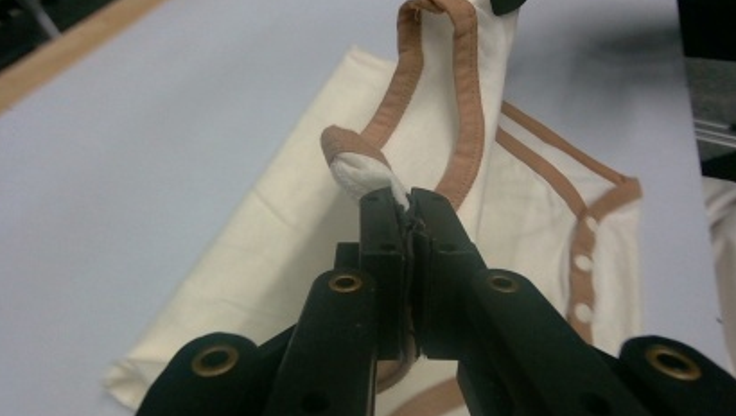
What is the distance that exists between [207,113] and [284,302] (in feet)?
0.566

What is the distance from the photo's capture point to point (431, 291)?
0.081 meters

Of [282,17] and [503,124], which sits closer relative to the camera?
[503,124]

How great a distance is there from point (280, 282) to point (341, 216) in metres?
0.053

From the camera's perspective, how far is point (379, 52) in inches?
13.31

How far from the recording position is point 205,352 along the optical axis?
0.197ft

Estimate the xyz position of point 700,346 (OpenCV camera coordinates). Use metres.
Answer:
(0.155, 0.065, 0.182)

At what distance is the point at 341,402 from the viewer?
49 mm

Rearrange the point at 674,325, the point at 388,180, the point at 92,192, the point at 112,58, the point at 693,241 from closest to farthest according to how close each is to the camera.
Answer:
the point at 388,180
the point at 674,325
the point at 693,241
the point at 92,192
the point at 112,58

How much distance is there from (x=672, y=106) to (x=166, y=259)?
356 mm

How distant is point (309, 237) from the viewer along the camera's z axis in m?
0.223

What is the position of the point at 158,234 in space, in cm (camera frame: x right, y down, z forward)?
(-12.4, 1.5, 22.8)

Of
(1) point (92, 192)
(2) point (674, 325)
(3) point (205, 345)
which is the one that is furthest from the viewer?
(1) point (92, 192)

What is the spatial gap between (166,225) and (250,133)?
87 millimetres

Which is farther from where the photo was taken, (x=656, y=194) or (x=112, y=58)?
(x=112, y=58)

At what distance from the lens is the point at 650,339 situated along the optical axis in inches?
2.40

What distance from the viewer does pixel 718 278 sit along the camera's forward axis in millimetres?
230

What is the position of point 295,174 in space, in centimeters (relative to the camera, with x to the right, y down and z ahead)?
(-4.7, -2.1, 25.3)

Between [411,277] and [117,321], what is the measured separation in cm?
18.0

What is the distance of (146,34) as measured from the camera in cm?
37.4

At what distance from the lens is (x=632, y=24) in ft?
1.159

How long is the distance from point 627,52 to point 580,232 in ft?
0.682

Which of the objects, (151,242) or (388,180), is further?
(151,242)
